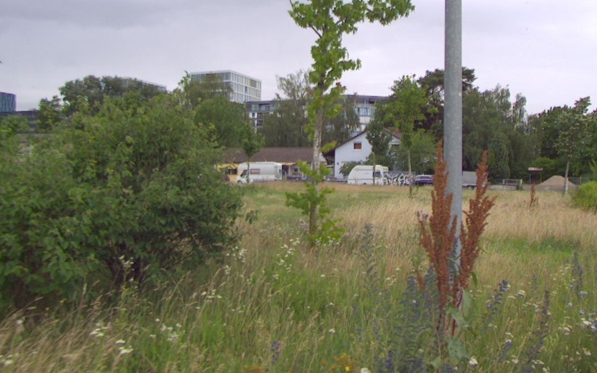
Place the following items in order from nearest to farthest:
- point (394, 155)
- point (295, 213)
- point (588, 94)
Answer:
point (295, 213) < point (588, 94) < point (394, 155)

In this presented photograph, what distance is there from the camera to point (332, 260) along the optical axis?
6.91 m

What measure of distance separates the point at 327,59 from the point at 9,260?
13.9ft

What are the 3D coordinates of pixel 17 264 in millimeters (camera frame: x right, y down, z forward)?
(-2123, 566, 4321)

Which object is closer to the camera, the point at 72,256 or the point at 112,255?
the point at 72,256

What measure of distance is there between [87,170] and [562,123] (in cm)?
3196

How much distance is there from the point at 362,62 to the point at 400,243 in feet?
7.49

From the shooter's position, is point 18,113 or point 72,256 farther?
point 18,113

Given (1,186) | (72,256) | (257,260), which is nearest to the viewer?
(1,186)

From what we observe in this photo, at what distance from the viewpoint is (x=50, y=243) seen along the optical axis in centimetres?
433

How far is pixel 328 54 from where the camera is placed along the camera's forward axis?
22.6 feet

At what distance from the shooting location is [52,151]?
15.2ft

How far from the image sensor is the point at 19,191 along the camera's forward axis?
408 cm

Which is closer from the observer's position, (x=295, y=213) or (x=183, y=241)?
(x=183, y=241)

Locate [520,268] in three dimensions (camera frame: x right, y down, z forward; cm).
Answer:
(297, 106, 756)

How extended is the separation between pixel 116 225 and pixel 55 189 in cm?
54

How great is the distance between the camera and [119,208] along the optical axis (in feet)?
16.0

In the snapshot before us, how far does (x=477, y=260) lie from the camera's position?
7.92 meters

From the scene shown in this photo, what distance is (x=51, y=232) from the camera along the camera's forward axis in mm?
4201

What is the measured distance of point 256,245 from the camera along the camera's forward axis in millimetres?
8050

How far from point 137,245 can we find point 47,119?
1621 millimetres

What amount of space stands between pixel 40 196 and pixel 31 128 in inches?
63.9

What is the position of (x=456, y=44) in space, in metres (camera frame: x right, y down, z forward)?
(1.26, -1.09, 4.51)
